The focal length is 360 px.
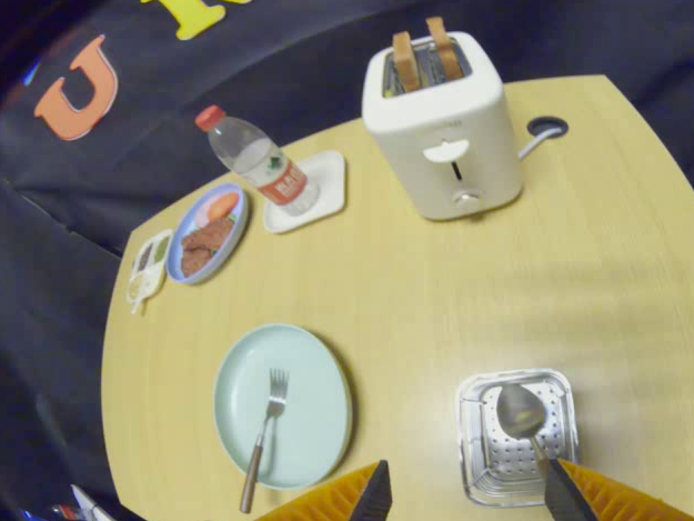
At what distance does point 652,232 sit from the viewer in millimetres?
274

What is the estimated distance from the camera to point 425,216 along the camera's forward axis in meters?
0.399

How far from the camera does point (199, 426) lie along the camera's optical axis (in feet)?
1.429

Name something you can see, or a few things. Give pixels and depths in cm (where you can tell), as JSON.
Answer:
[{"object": "pale green plate", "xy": [310, 383], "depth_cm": 37.1}, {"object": "small dish", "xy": [148, 269]}, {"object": "metal cutlery holder", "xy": [478, 461], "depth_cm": 24.5}, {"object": "fork", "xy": [265, 431], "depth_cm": 37.1}, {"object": "white toaster", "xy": [446, 134], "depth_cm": 27.5}, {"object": "water bottle", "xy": [260, 159]}]

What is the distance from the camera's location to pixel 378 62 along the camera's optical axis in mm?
365

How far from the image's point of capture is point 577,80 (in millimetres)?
449

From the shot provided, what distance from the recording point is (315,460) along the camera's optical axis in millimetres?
323

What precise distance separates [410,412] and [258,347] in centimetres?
21.1

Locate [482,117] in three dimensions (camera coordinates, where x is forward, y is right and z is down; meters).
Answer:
(0.258, 0.098, -0.139)

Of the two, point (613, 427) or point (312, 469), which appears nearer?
point (613, 427)

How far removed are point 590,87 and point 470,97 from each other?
382mm

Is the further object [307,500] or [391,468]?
[391,468]

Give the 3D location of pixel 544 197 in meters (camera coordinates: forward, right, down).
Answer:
(0.359, 0.217, -0.091)

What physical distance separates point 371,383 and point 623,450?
254 millimetres

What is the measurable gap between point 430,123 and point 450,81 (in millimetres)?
78

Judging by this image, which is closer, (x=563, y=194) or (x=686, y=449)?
(x=686, y=449)

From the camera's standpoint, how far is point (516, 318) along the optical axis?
0.304 metres

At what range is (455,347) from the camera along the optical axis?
319mm
